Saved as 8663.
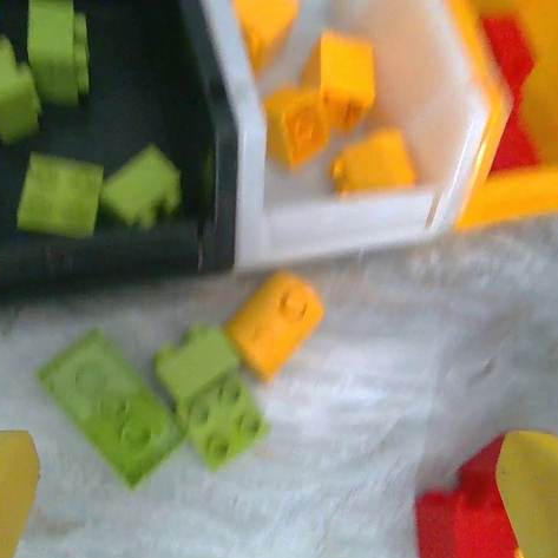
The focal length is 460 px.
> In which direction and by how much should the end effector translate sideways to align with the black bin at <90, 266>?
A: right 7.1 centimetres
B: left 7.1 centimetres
B
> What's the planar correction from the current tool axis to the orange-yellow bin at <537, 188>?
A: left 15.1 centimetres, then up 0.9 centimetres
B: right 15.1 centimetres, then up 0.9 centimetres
B
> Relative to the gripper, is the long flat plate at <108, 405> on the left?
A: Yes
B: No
A
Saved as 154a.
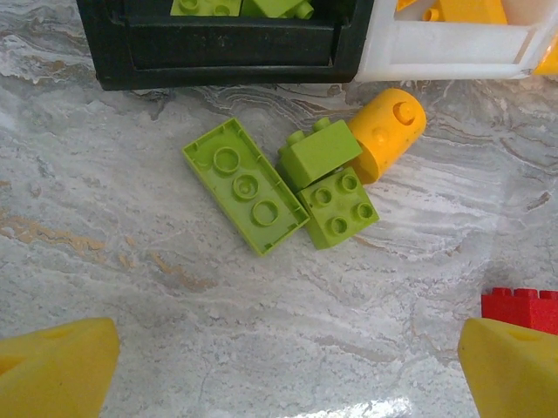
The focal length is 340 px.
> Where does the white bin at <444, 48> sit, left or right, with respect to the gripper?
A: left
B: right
B
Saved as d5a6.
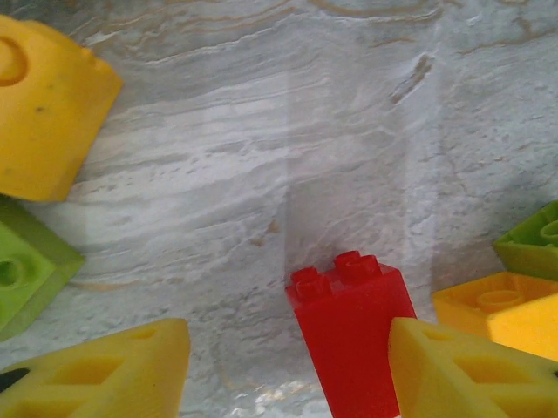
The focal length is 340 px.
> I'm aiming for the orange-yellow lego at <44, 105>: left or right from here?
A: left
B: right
A
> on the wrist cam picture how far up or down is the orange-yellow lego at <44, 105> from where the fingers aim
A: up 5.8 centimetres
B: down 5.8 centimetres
A
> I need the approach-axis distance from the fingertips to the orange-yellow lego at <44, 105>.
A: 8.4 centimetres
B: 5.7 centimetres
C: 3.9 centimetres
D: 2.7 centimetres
D
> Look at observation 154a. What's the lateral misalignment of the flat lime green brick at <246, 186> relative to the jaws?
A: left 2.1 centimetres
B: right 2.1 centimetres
A
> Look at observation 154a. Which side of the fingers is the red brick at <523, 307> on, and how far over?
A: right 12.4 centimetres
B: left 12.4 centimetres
A
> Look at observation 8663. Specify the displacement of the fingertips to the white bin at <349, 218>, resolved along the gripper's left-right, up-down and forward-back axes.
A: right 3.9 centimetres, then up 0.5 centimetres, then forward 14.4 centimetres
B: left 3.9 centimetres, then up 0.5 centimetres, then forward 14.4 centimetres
A
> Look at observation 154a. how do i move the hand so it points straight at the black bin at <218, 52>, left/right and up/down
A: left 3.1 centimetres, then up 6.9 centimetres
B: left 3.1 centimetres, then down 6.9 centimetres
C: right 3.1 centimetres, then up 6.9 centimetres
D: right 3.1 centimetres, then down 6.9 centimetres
A
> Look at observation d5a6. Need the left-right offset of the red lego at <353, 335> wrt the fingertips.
Right 1.9 centimetres
